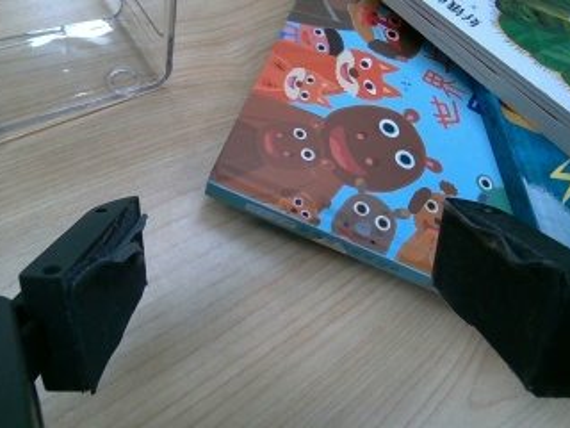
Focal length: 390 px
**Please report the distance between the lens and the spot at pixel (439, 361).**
6.1 in

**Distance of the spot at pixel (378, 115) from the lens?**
6.8 in

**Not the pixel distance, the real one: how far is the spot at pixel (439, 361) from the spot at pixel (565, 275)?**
4.1 in

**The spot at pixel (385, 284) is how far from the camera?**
6.4 in

